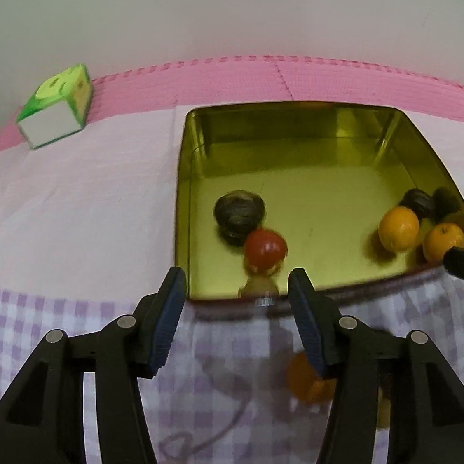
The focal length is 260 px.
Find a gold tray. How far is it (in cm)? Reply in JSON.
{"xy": [327, 169], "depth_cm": 24.1}
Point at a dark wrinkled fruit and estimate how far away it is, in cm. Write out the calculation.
Pixel: (237, 209)
Endpoints: (220, 233), (254, 193)
Size in pixels = √((254 − 220)² + (233 − 193)²) = 52 px
True size ≈ 4.0 cm
Distance = focal length × true size / size in pixels = 260 × 4.0 / 52 = 20.0 cm
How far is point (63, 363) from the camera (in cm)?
5.2
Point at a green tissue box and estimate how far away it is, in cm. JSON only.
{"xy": [54, 113], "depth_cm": 26.4}
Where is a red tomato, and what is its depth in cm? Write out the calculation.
Pixel: (265, 249)
Endpoints: (265, 229), (266, 273)
Size in pixels = √((266 − 265)² + (273 − 229)²) = 44 px
True size ≈ 3.0 cm
Distance = focal length × true size / size in pixels = 260 × 3.0 / 44 = 17.7 cm
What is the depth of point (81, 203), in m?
0.227
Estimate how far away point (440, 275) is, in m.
0.169
